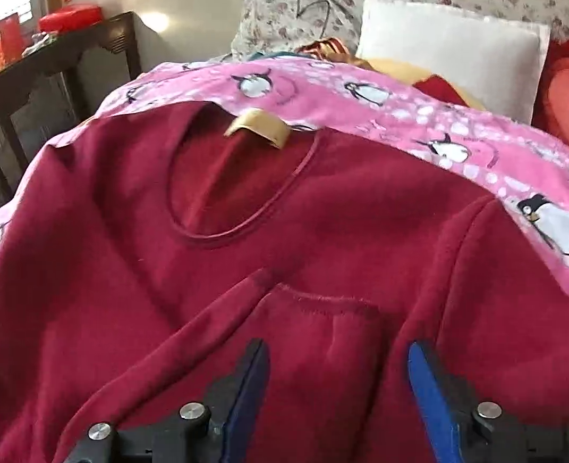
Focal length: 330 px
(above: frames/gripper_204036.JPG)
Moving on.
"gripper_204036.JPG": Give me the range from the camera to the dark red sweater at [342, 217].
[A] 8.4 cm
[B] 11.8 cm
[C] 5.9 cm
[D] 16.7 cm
[D]
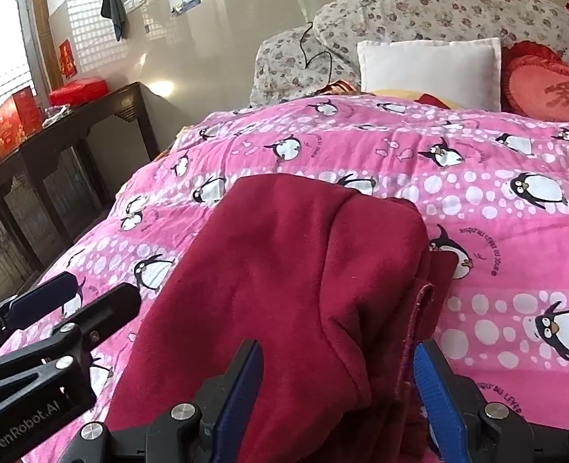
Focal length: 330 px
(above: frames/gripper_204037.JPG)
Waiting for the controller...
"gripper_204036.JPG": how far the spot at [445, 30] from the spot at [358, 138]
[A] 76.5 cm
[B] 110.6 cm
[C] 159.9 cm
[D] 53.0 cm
[D]
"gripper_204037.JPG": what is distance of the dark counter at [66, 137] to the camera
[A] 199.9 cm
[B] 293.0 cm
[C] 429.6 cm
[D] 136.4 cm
[D]
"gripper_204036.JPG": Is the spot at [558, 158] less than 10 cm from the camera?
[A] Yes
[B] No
[B]
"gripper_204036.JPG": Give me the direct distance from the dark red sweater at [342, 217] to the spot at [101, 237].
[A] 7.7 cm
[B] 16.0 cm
[B]
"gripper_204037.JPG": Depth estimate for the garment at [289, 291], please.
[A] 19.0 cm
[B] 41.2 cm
[A]
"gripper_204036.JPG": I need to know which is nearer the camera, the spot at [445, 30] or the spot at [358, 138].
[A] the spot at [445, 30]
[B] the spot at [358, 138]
[B]
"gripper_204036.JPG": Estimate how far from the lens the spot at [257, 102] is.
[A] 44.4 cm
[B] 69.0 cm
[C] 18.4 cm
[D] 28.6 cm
[D]
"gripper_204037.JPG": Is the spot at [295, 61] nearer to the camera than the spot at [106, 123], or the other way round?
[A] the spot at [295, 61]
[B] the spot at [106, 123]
[A]
